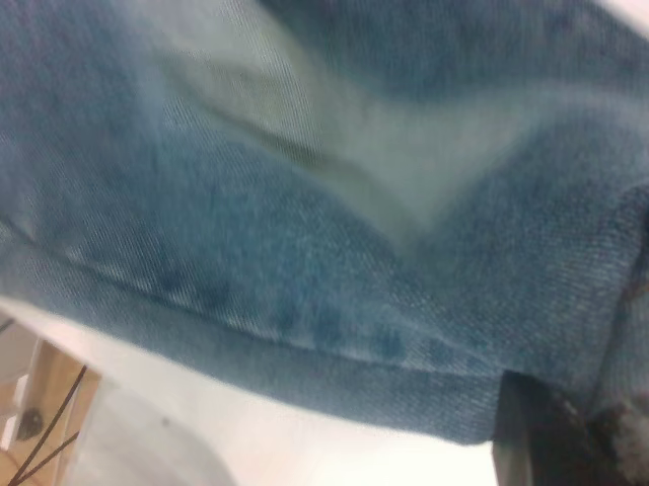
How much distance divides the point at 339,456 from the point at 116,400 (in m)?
0.12

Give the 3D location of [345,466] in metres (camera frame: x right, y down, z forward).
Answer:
(0.012, 0.100, 0.283)

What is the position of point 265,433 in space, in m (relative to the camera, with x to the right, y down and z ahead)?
(-0.025, 0.088, 0.294)

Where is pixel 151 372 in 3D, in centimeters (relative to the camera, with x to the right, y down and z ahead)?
(-8.3, 6.2, 30.8)

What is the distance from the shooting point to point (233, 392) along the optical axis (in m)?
0.30

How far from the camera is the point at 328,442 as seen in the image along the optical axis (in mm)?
284

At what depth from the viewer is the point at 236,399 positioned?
0.30m

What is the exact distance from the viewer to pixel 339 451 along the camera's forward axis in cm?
28.3

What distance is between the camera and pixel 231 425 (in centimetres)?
29.9

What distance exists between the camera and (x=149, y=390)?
0.31 metres

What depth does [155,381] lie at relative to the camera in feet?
1.01

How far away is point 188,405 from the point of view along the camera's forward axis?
0.30 m

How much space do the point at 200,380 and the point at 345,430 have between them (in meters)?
0.07

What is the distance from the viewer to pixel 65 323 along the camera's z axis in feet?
1.05
